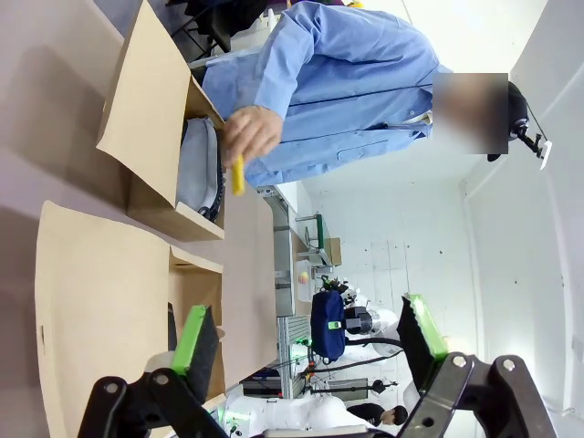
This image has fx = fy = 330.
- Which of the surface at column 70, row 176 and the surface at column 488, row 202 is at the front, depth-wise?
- The surface at column 70, row 176
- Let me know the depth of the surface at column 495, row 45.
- 2.07 m
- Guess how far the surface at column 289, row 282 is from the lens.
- 2.10 m
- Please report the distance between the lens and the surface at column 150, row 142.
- 0.35 m
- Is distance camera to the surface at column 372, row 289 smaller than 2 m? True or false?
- False
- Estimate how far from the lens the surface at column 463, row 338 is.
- 3.16 m
